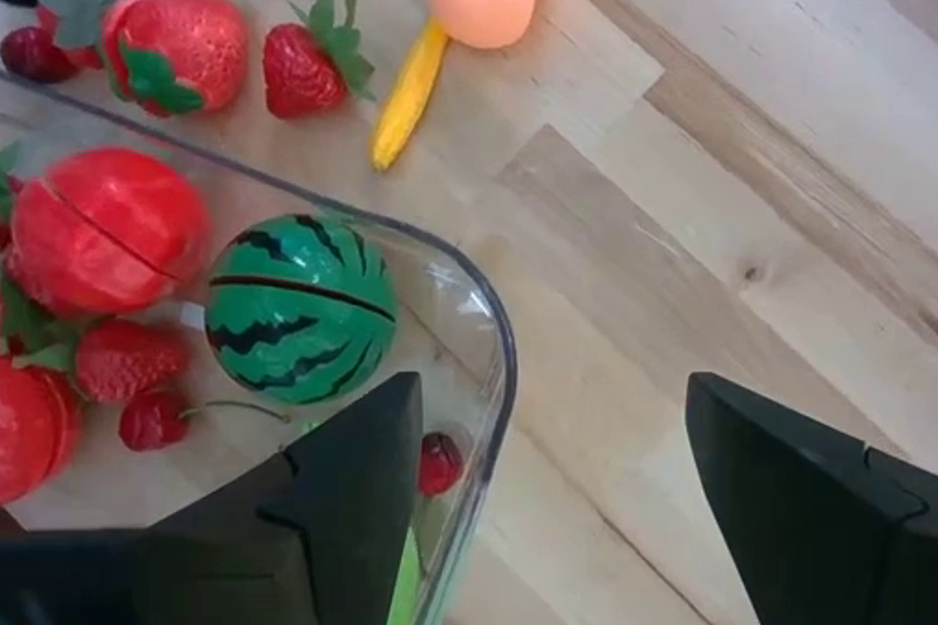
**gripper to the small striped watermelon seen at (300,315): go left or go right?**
Left.

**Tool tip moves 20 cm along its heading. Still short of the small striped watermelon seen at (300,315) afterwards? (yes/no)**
No.

